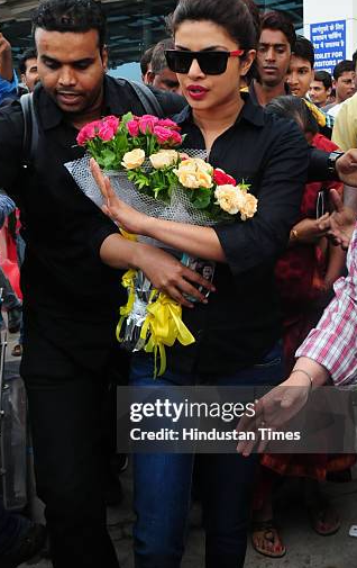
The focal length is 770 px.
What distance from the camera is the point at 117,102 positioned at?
2.33 meters

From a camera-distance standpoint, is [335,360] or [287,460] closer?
[335,360]

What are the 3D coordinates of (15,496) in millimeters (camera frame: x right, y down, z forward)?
(-714, 927, 3322)

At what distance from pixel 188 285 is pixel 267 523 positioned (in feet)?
4.90

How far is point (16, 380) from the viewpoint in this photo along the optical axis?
13.8 ft

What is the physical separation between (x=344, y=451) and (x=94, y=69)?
72.5 inches

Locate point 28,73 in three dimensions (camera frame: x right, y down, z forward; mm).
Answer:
(-844, -1182, 4347)

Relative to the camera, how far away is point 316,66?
11.7 m

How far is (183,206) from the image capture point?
1942mm

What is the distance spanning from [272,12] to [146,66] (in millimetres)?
1011

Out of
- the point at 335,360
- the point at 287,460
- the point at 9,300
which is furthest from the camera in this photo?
the point at 9,300

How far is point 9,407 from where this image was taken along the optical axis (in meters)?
4.09

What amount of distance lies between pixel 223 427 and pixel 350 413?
1389 mm

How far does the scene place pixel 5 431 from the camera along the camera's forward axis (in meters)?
3.90

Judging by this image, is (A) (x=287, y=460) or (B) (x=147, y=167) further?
(A) (x=287, y=460)

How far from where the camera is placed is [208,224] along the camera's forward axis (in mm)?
1987

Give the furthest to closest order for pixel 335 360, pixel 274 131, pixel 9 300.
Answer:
pixel 9 300, pixel 274 131, pixel 335 360

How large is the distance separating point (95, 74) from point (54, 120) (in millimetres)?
182

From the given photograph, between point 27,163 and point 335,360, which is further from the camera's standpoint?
point 27,163

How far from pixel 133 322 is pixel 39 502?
70.5 inches

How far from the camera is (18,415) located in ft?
13.1

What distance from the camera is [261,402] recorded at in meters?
1.81

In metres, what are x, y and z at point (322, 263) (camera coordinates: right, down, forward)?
(0.57, -0.08, 3.04)
